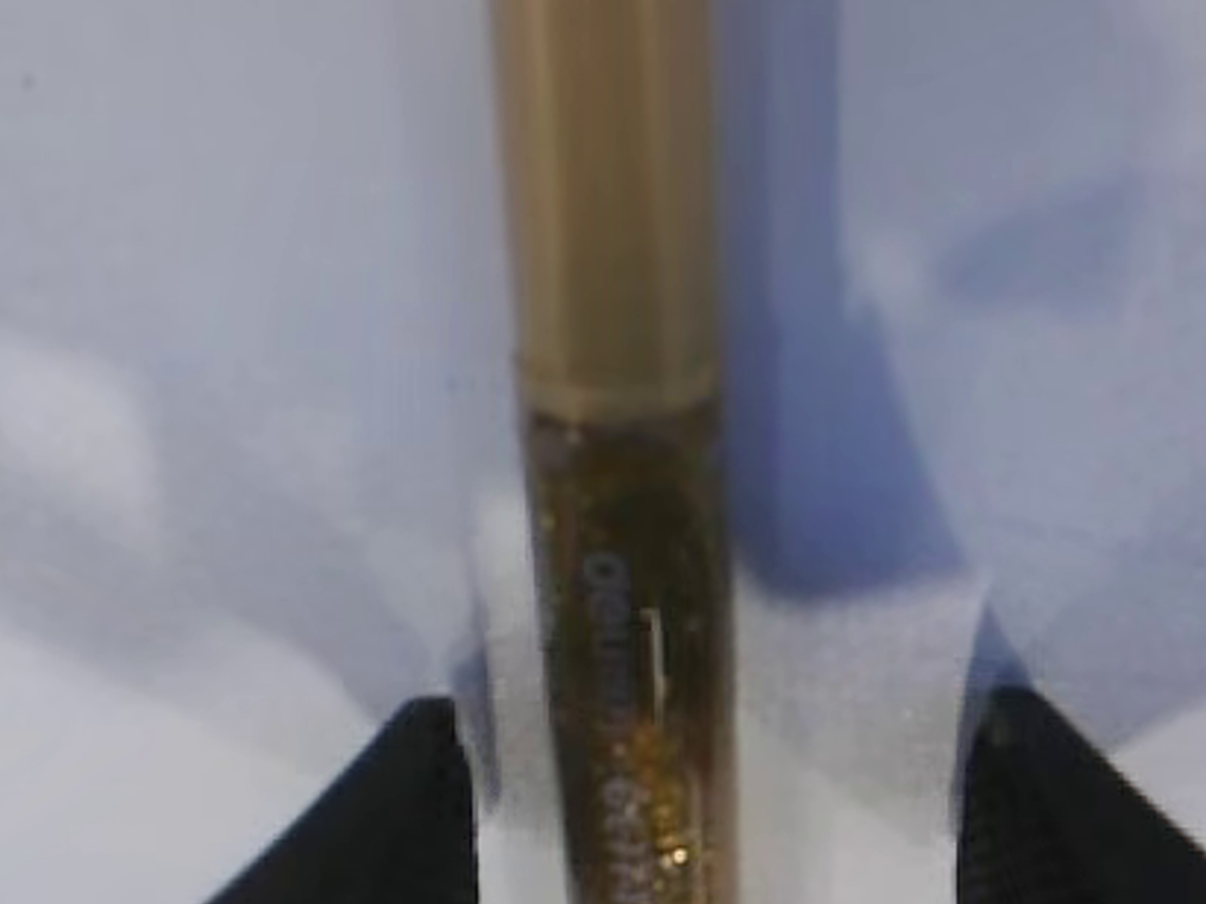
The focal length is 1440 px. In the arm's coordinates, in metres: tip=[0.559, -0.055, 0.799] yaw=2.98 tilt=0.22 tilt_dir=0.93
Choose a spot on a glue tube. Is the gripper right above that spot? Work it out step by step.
Glue tube: at (620, 523)
Going straight down, the gripper lands at: (711, 735)
Gap right in the image ≈ -0.006 m
Gap up in the image ≈ 0.029 m
Image right, in the arm's axes = (cos(yaw), sin(yaw)) = (cos(2.98), sin(2.98)) = (-0.987, 0.161)
Image up, in the arm's axes = (-sin(yaw), cos(yaw)) = (-0.161, -0.987)
Move = gap right × image right + gap up × image up = -0.006 × (-0.987, 0.161) + 0.029 × (-0.161, -0.987) = (0.001, -0.030) m
Goal = tip + move = (0.559, -0.055) + (0.001, -0.030) = (0.560, -0.085) m
Distance to move = √(0.001² + (-0.030)²) = 0.030 m
Lined up (within 0.02 m)? 0.030 ≥ 0.02, so no
